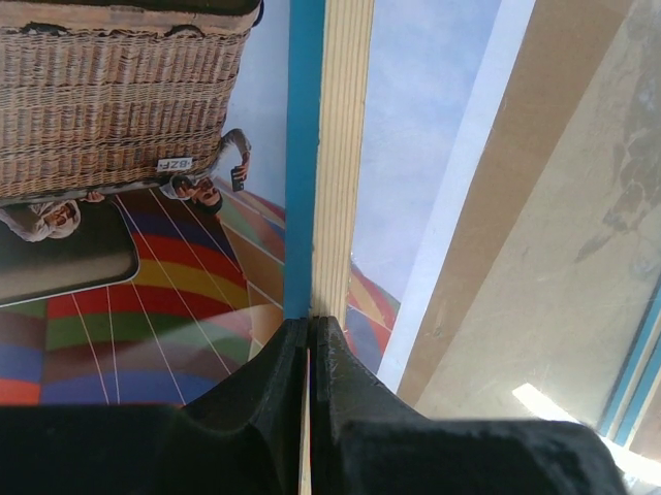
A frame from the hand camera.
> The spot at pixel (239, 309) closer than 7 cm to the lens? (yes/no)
no
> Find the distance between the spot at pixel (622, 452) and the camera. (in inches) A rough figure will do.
18 in, roughly.
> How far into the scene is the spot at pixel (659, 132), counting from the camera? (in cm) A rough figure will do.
It's about 26 cm away.
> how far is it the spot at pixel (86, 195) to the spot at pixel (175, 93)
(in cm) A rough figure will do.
Looks like 4 cm.
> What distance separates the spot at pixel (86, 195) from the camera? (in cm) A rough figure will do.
The depth is 12 cm.
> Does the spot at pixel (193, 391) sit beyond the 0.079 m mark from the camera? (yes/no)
yes
